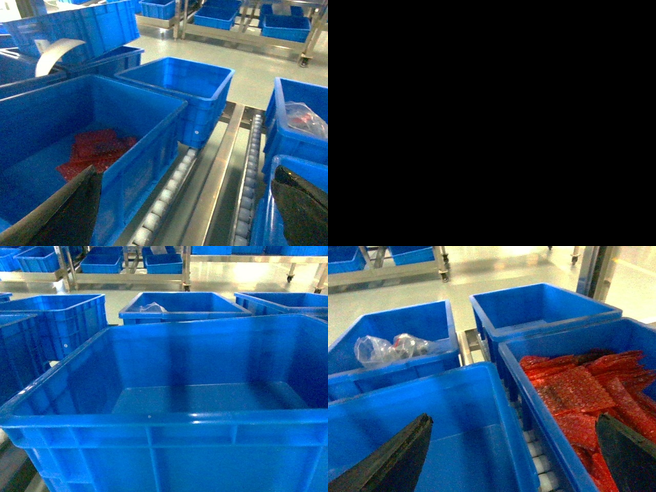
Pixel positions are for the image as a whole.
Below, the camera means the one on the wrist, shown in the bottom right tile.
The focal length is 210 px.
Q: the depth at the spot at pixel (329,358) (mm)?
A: 551 millimetres.
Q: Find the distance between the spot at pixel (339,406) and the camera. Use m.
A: 0.357 metres.
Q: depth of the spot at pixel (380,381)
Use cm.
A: 47.2 centimetres.
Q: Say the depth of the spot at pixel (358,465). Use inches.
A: 2.6 inches.
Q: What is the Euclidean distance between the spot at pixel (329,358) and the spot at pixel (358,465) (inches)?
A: 25.1 inches.
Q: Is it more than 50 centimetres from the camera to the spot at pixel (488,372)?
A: No.
